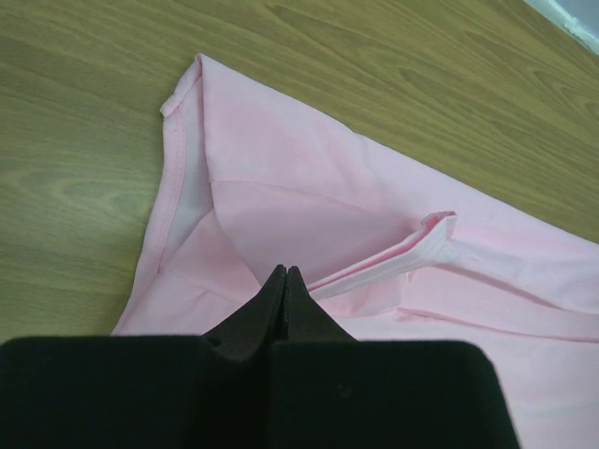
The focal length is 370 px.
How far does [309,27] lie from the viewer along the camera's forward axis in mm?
282

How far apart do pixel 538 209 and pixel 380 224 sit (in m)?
0.200

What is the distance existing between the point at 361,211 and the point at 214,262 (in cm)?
12.4

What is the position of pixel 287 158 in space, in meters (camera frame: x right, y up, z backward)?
(-0.010, 0.052, -0.269)

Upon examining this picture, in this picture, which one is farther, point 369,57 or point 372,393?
point 369,57

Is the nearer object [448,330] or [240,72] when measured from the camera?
[240,72]

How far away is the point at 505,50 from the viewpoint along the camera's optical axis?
367 millimetres

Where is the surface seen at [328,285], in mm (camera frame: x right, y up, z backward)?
(19, -42, -274)

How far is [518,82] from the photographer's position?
0.373 meters

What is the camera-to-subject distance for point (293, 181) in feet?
0.897

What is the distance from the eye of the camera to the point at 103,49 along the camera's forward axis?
22.6 centimetres

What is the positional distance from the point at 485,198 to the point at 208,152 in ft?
0.859

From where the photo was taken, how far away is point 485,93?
355 millimetres

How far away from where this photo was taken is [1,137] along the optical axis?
206 millimetres

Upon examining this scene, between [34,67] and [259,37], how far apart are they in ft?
0.473

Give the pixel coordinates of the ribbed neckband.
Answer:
(421, 241)

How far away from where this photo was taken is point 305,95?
11.02 inches
